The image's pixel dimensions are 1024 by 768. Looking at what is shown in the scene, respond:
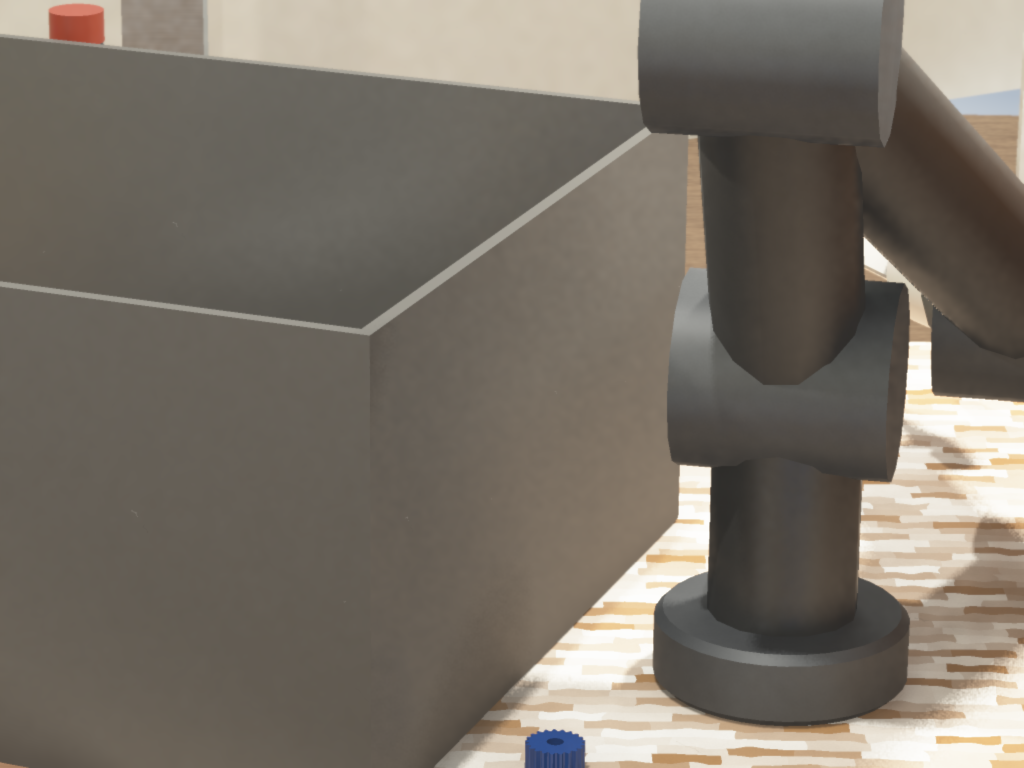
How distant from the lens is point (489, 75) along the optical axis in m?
5.789

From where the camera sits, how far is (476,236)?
6.123ft

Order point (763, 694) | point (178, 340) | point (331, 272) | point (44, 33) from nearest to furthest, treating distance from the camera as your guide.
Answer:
point (178, 340) < point (763, 694) < point (331, 272) < point (44, 33)

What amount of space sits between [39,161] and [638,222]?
0.373 m

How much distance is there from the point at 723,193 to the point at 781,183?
0.029 metres

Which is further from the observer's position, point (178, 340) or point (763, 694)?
point (763, 694)

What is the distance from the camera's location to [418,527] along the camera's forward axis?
153.3 centimetres

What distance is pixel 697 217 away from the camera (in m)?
5.589

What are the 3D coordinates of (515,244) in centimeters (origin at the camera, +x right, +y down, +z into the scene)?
(0.2, -6.2, 160.0)

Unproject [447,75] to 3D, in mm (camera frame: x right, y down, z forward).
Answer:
(-103, -490, 5747)

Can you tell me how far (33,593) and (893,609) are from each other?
0.402 meters

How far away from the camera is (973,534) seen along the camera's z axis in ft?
6.122

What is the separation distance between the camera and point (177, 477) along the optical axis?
1.509 m

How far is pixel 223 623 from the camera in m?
1.523

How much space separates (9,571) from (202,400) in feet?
0.428

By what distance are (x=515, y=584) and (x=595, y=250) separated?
0.543 ft

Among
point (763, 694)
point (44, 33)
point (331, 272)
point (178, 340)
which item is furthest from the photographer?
point (44, 33)

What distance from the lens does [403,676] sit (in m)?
1.539

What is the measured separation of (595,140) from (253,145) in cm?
19.2

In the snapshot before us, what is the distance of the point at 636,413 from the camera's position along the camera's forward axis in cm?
179.1

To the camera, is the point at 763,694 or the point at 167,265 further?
the point at 167,265

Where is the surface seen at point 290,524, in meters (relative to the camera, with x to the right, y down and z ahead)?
(-0.092, 0.058, 1.496)
